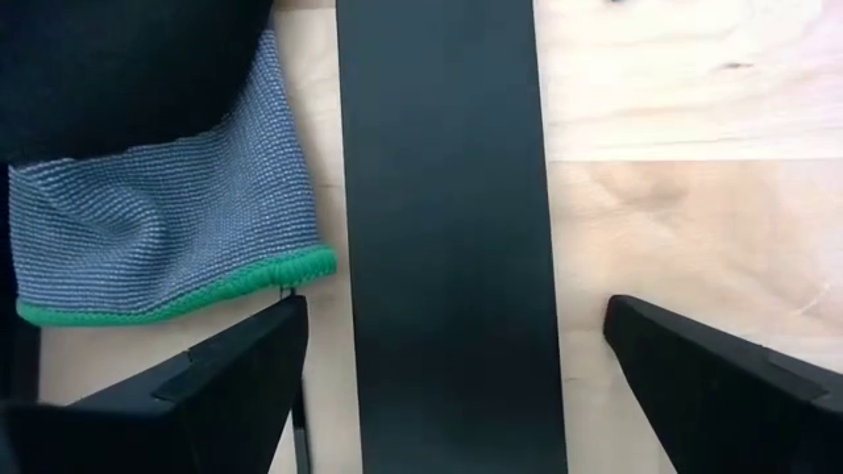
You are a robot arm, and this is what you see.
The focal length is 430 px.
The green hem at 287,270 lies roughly 45 mm from the fingertips.
